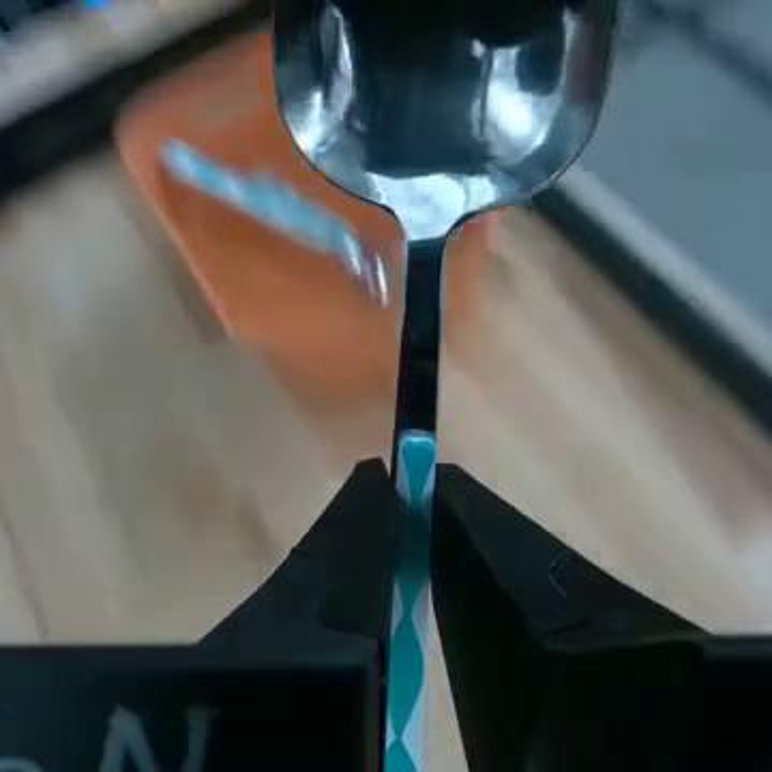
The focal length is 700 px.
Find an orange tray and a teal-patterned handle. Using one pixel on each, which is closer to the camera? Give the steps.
Orange tray: at (224, 121), depth ≈ 43.5 cm
Teal-patterned handle: at (414, 474), depth ≈ 9.9 cm
Compare the depths: 9.9 < 43.5
Closer to the camera: teal-patterned handle
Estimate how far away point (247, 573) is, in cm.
34.1
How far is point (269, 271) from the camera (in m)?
0.42
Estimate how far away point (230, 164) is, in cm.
45.2
